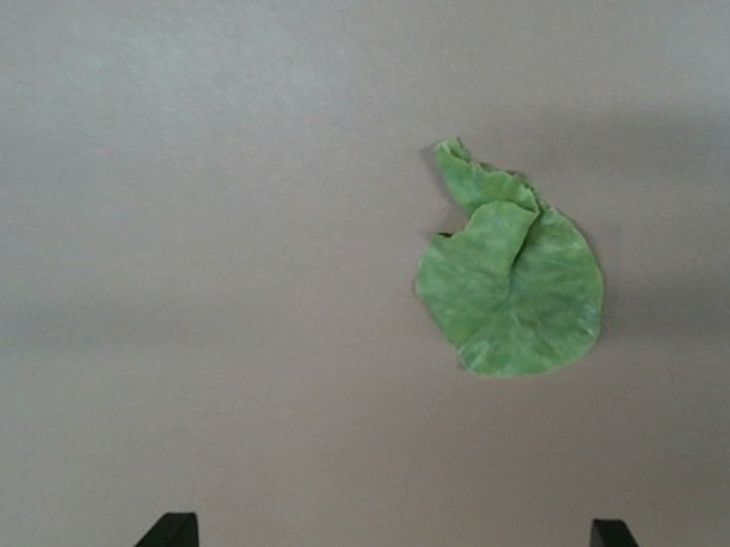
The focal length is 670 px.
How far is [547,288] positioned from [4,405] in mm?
355

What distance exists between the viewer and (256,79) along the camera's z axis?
0.38 meters

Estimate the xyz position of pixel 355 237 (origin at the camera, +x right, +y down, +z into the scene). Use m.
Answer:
(-0.005, -0.021, 0.397)

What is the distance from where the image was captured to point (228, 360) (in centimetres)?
42.5

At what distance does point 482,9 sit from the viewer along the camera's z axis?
358 millimetres

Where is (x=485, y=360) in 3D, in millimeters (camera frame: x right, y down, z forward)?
(74, 54, 400)

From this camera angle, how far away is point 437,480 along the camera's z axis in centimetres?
42.8

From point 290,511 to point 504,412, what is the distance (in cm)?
16.0

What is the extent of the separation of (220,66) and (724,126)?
0.28 m

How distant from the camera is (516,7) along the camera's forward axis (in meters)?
0.35

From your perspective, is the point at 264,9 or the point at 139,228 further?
the point at 139,228

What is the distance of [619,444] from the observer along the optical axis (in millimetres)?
407

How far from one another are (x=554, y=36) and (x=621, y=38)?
0.04 meters

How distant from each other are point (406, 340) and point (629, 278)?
0.14m

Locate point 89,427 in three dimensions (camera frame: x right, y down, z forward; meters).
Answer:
(-0.178, 0.101, 0.449)

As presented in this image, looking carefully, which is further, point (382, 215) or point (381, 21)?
point (382, 215)

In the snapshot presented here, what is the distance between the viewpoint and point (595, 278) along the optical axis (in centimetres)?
37.6

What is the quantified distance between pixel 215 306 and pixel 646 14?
0.978ft

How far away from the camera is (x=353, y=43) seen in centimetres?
37.1

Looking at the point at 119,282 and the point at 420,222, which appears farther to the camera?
the point at 119,282

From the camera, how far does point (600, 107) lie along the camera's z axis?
1.185 feet
